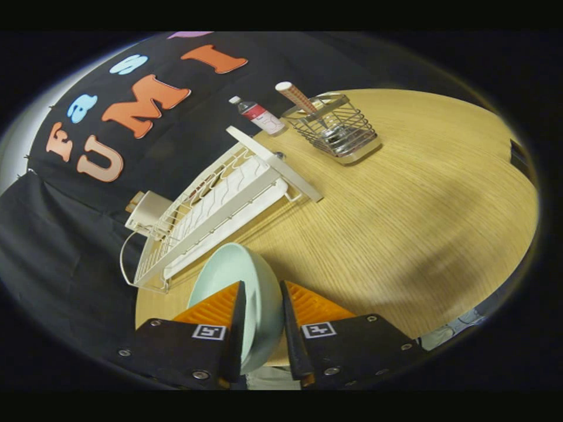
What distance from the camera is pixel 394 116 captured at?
243 millimetres

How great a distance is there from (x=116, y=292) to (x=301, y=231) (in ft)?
3.46

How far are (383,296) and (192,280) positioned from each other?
334 millimetres

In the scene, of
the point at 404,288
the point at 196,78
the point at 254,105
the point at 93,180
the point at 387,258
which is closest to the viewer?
the point at 404,288

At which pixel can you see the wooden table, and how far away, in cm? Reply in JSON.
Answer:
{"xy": [401, 205], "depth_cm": 16.5}

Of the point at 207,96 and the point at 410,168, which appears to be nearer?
the point at 410,168

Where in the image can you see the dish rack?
(207, 214)

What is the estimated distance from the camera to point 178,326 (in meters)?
0.06

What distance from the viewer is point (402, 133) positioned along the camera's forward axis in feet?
0.70

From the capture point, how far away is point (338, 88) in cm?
62.7

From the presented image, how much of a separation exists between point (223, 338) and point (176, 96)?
84.5 centimetres

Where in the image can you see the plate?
[269,301]

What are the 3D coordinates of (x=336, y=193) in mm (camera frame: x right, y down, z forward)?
(70, -25, 237)

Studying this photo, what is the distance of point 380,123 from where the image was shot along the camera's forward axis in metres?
0.26

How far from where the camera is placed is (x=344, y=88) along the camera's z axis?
2.057ft

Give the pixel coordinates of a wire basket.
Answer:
(336, 129)

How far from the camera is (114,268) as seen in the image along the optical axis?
692 millimetres

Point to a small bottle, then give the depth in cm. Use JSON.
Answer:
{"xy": [260, 116], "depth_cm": 47.4}

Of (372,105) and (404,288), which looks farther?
(372,105)

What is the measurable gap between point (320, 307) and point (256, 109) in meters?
0.54

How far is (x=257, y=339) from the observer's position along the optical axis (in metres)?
0.09

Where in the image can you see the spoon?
[301,99]

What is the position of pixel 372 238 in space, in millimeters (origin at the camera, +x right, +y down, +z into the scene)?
(88, 29, 168)
